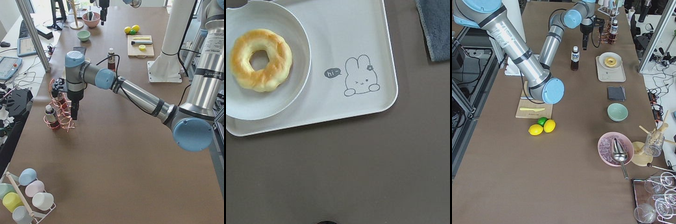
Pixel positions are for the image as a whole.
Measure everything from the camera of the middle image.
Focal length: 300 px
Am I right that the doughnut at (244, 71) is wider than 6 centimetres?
yes
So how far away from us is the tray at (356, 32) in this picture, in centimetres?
49.4 centimetres, roughly.
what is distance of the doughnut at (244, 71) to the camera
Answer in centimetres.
The doughnut at (244, 71) sits about 48.7 centimetres away.
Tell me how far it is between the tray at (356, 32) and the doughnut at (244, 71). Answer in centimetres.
My estimate is 19.3 centimetres.
